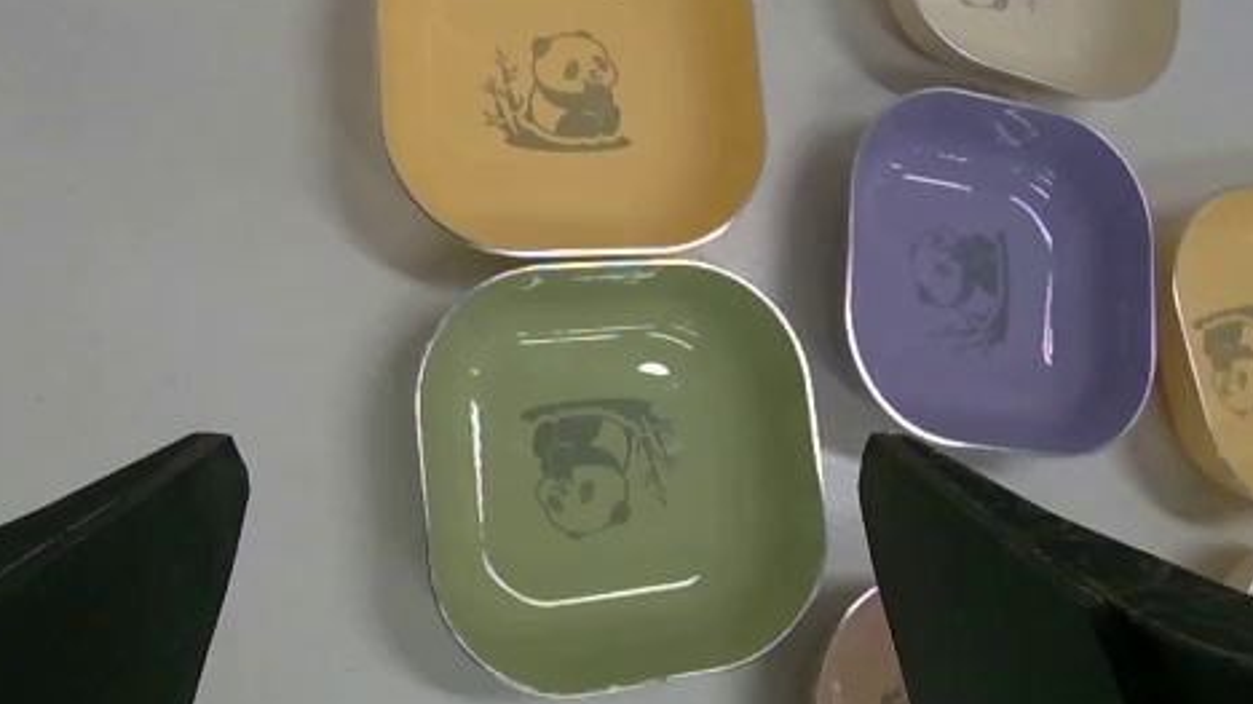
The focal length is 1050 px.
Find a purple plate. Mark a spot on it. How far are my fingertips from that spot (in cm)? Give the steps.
Where the fingertips would meet: pixel (547, 458), depth ~ 14.9 cm
Purple plate: pixel (999, 223), depth ~ 45.2 cm
Forward = object depth - fingertip depth = 45.2 - 14.9 = 30.3 cm
Right of the fingertips ~ 18.4 cm
Down from the fingertips ~ -6.8 cm
Distance = sqrt(forward**2 + right**2 + down**2) = sqrt(30.3**2 + 18.4**2 + (-6.8)**2) = 36.1 cm
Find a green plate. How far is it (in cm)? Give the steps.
Location: (614, 410)
Edges: (603, 263), (639, 682)
Apparent size = sqrt((639 - 603)**2 + (682 - 263)**2) = 421 px
True size ~ 14.6 cm
Depth = focal length * true size / apparent size = 1050 * 14.6 / 421 = 36.4 cm
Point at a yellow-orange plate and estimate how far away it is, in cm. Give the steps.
Location: (571, 108)
Edges: (382, 66), (757, 56)
Apparent size = sqrt((757 - 382)**2 + (66 - 56)**2) = 375 px
True size ~ 14.0 cm
Depth = focal length * true size / apparent size = 1050 * 14.0 / 375 = 39.2 cm
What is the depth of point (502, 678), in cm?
33.8
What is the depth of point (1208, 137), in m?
0.496
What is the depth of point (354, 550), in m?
0.355
